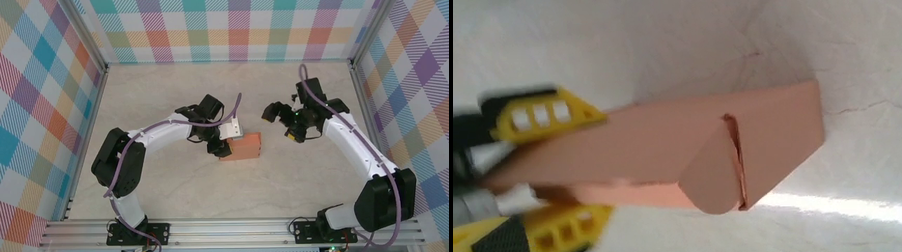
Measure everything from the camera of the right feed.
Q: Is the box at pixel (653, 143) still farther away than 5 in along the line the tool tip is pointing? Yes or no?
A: no
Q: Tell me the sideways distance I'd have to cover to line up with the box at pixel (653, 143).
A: Probably 30 mm to the left.
